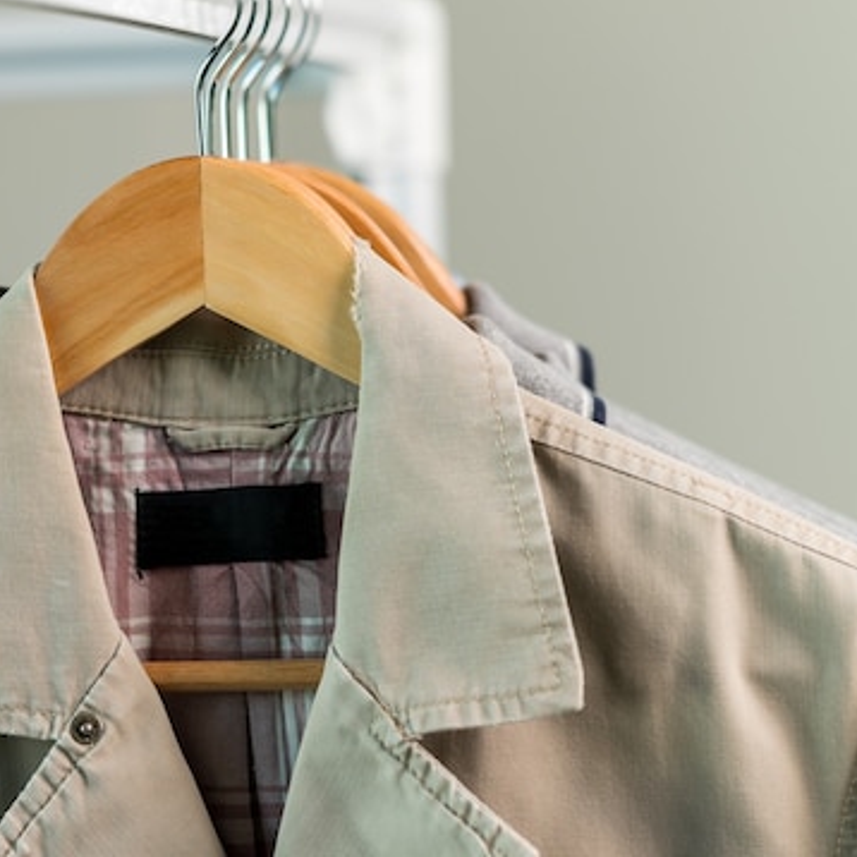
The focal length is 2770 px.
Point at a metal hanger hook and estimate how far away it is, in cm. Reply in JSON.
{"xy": [252, 46], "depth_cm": 86.5}
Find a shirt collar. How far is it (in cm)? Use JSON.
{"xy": [398, 561], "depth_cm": 76.6}
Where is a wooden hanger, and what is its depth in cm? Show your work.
Pixel: (183, 274)
Endpoints: (187, 159), (235, 690)
Span in the image = √((235 − 187)² + (690 − 159)²) = 533 px
Physical span ≈ 15.4 cm
Depth = focal length × physical span / span in the image = 2770 × 15.4 / 533 = 80.0 cm
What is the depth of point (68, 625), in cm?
78.8
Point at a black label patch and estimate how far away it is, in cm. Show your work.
Pixel: (231, 525)
Endpoints: (137, 532), (321, 520)
Span in the image = √((321 − 137)² + (532 − 520)²) = 184 px
Physical span ≈ 5.6 cm
Depth = focal length × physical span / span in the image = 2770 × 5.6 / 184 = 84.3 cm
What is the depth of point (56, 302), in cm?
81.1
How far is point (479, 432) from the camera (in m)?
0.77
